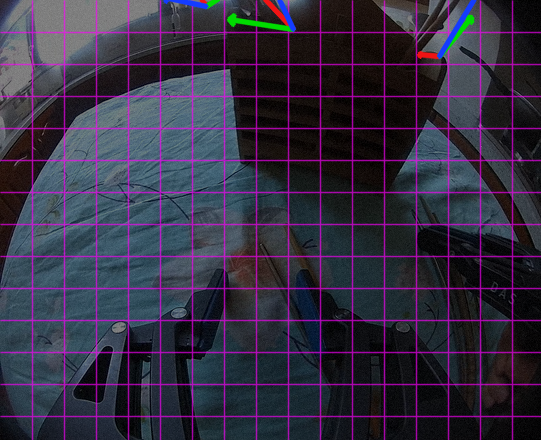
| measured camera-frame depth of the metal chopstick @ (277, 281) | 5 inches |
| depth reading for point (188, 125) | 9 inches |
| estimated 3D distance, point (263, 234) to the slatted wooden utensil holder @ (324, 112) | 4 inches |
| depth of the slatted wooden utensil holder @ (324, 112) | 5 inches |
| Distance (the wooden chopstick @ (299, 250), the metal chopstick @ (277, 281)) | 1 inch |
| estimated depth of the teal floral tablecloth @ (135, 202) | 6 inches |
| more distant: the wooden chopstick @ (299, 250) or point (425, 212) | point (425, 212) |
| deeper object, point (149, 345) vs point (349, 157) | point (349, 157) |
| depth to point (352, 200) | 6 inches |
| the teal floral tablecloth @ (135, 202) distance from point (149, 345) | 5 inches |
